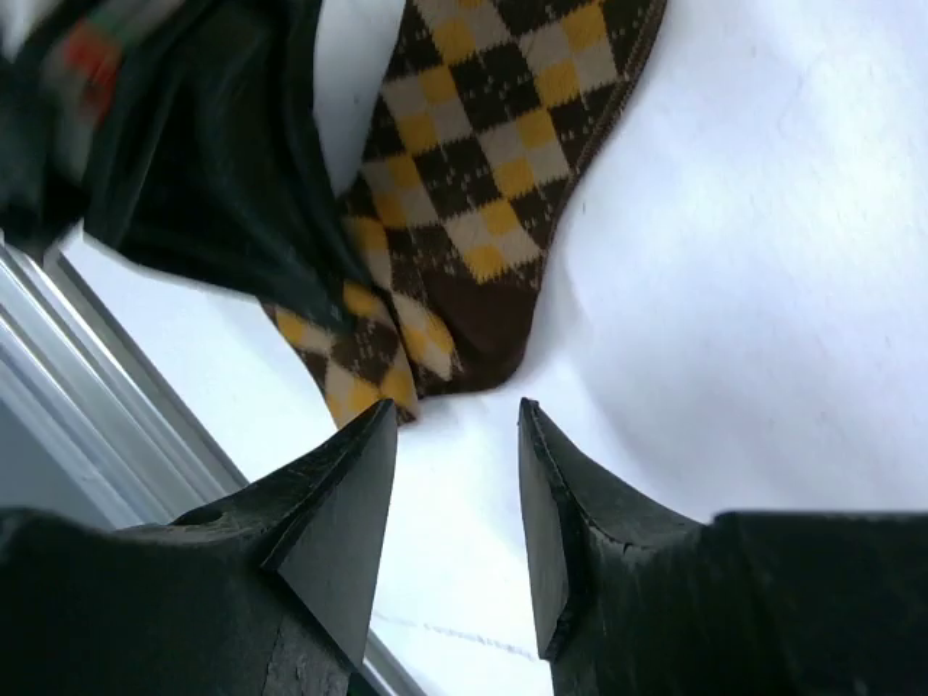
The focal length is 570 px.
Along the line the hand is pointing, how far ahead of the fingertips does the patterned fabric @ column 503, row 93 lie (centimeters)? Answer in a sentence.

The gripper's remaining advance to be level with the patterned fabric @ column 503, row 93 is 10.3 centimeters.

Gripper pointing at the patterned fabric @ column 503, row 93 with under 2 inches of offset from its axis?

Yes

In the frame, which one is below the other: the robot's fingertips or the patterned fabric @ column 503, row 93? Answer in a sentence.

In the frame, the robot's fingertips are below the patterned fabric @ column 503, row 93.

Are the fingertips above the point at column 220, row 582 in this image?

Yes.

